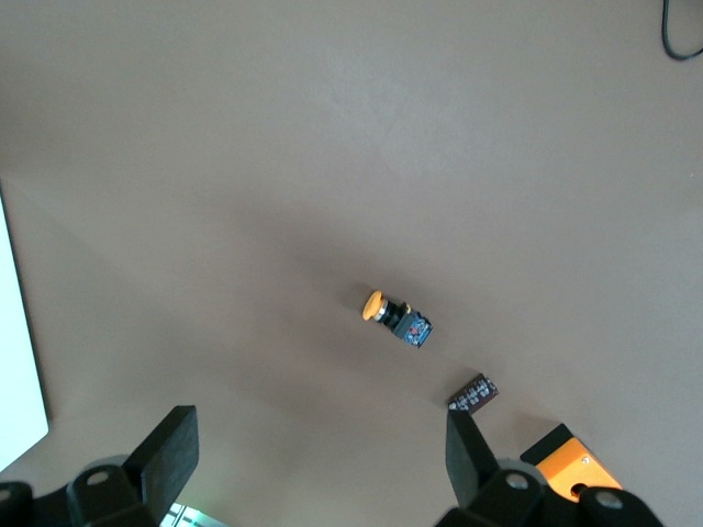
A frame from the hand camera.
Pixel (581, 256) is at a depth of 50.8 centimetres.
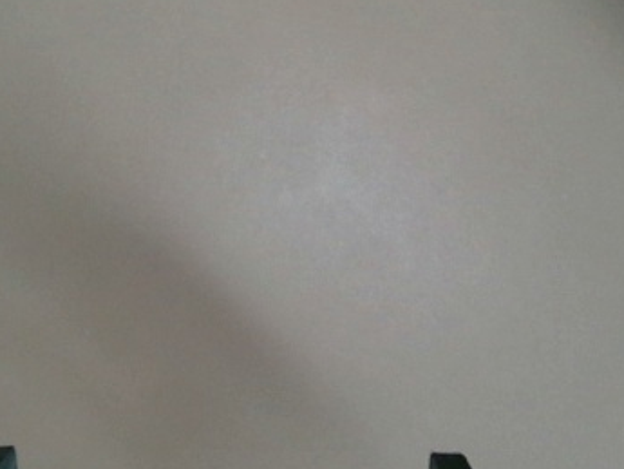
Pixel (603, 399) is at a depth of 53.6 centimetres.
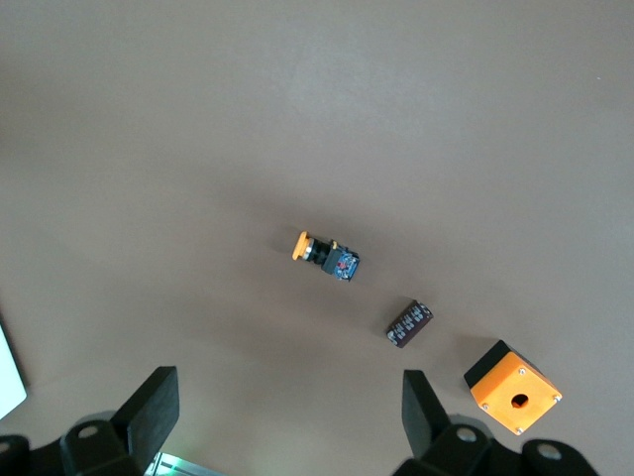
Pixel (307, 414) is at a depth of 56.8 centimetres.
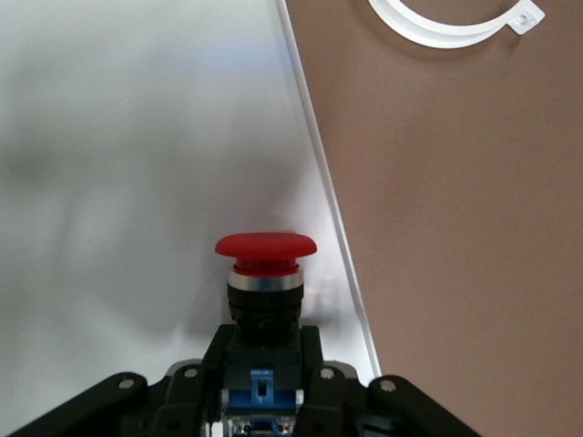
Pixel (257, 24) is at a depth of 25.7 centimetres.
